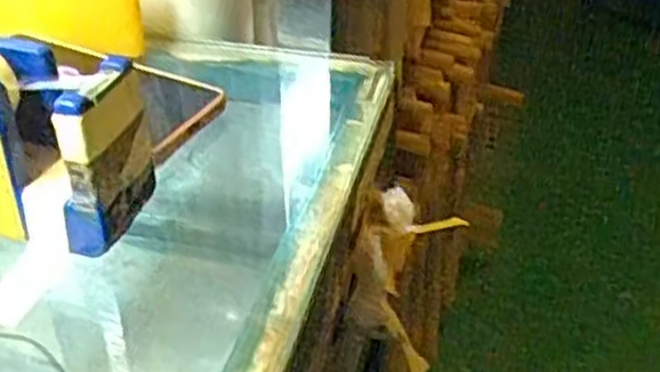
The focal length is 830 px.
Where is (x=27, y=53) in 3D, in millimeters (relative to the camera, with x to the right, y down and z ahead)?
(-133, -59, 362)

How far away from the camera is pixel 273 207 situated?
637mm

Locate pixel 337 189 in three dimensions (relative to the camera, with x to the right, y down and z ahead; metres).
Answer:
(0.004, 0.002, 0.412)

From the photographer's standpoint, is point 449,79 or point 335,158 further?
point 449,79

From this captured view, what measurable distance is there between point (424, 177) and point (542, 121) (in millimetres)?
435

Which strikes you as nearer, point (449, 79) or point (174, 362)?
point (174, 362)

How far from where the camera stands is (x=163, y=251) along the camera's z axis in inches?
24.84

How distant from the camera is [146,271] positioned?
0.61 meters

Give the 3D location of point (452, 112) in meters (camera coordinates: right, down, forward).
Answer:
(0.172, -0.103, 1.161)

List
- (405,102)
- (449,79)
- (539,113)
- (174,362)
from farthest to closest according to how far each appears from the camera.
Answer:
(539,113)
(449,79)
(405,102)
(174,362)

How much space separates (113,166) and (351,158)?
136mm

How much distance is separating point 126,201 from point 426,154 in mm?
696

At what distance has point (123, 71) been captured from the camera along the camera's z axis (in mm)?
344

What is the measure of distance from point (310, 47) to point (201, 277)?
7.41 inches

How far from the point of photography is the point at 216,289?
59.5 centimetres

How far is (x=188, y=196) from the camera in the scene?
0.64 m

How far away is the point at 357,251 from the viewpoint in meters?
0.42

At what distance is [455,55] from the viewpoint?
115.1 centimetres

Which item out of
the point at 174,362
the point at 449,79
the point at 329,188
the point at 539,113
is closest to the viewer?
the point at 329,188

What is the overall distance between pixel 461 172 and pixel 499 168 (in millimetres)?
183

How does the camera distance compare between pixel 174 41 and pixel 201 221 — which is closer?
pixel 174 41

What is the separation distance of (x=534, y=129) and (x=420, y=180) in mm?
431

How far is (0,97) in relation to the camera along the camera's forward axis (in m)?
0.34
